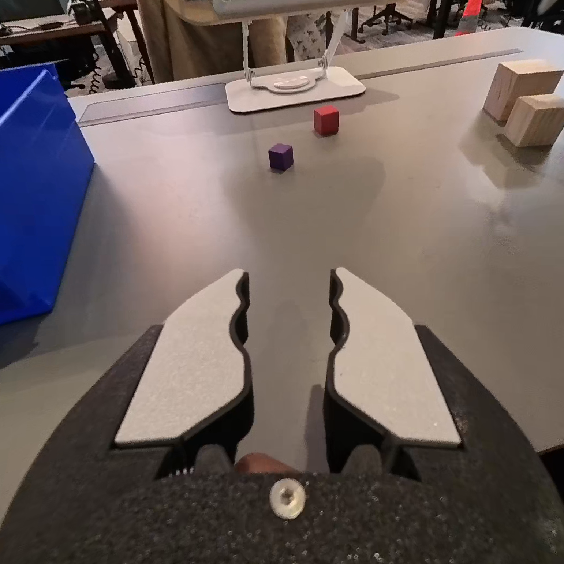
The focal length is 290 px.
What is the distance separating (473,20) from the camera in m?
1.441

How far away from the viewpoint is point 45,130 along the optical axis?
0.281 metres

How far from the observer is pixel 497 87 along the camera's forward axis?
374mm

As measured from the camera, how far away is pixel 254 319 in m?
0.209

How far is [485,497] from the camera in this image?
5.0cm

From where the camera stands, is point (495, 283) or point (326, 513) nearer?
point (326, 513)

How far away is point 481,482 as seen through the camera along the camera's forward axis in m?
0.052

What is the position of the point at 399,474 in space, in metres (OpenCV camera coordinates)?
(0.026, 0.042, 0.062)

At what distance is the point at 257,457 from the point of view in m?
0.149

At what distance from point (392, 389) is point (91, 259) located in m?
0.285

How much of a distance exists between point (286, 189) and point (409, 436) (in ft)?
0.949

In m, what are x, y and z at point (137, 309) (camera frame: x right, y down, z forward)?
(-0.110, 0.021, 0.226)

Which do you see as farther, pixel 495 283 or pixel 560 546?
pixel 495 283

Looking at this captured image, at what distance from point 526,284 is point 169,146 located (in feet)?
1.432

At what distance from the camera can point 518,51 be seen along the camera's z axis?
1.829 ft

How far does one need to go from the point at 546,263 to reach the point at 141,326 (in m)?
0.303

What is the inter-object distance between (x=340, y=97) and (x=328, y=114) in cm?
13.8

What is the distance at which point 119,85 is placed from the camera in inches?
108.90

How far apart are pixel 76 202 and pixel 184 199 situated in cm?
11.1

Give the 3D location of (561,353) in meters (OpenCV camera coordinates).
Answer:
(0.166, 0.043, 0.168)
